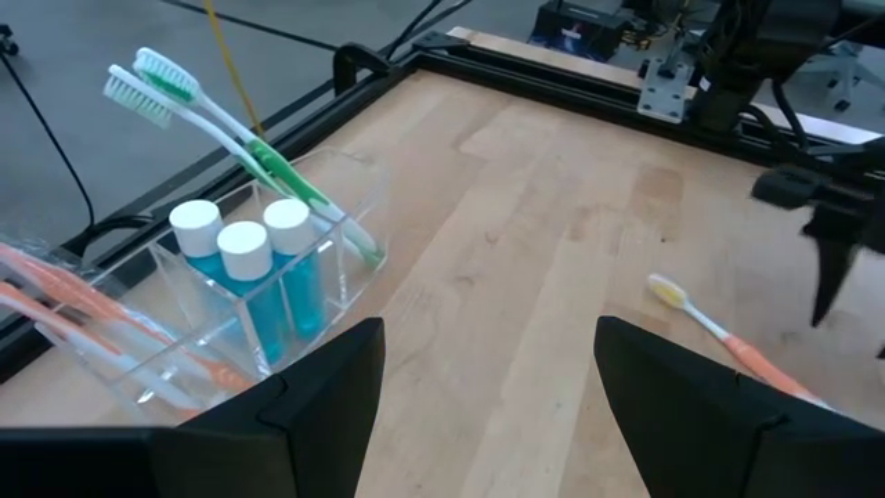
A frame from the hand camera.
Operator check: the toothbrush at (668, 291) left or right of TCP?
Right.

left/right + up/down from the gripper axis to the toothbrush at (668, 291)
Right: 15.8 centimetres, down: 8.7 centimetres.

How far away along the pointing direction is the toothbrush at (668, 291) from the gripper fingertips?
21.3 centimetres.

